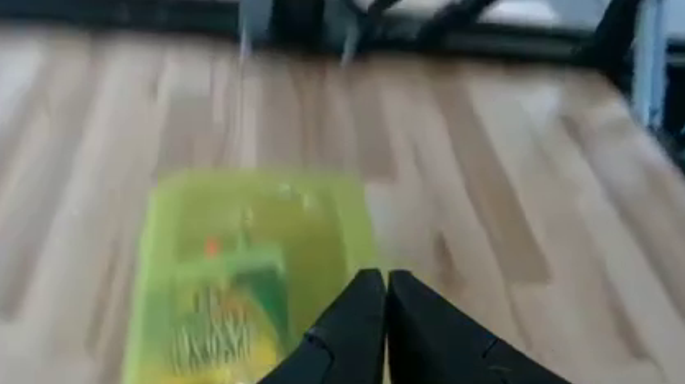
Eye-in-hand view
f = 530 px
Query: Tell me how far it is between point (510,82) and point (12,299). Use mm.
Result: Around 490 millimeters, point to point.
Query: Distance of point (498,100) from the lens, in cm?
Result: I'd estimate 54.1 centimeters.
